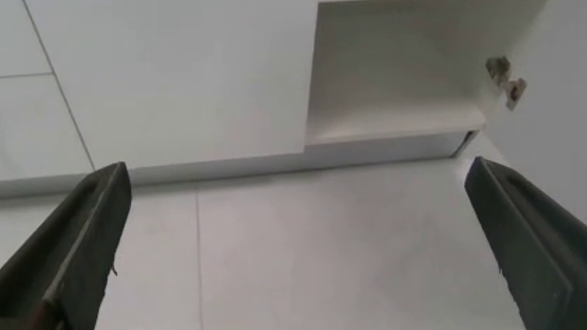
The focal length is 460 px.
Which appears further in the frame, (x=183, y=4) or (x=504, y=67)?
(x=504, y=67)

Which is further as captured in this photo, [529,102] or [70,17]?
[529,102]

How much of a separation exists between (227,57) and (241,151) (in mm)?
205

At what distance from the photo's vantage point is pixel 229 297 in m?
0.786

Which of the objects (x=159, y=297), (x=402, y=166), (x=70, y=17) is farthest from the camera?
(x=402, y=166)

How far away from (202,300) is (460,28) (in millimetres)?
756

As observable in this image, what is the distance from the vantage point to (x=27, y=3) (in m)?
0.585

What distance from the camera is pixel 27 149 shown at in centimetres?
75.8

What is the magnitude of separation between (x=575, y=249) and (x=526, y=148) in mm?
833

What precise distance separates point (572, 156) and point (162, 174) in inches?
28.77

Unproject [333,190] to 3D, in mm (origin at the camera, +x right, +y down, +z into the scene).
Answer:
(82, 55, 972)

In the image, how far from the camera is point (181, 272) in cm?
81.3

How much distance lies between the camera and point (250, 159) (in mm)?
938

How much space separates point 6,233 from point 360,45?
85.8 centimetres

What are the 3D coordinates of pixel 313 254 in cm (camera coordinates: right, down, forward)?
(3.5, 17.0, 86.1)

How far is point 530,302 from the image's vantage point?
0.100 meters

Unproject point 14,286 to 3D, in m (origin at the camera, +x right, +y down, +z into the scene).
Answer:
(-0.052, 0.023, 0.081)

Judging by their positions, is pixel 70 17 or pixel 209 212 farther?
pixel 209 212

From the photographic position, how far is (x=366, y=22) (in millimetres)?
1167

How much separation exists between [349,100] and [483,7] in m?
0.306

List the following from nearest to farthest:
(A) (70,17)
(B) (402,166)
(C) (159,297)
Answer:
1. (A) (70,17)
2. (C) (159,297)
3. (B) (402,166)

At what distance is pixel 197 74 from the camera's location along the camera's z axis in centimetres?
71.6

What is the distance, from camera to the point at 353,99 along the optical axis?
96.8 centimetres
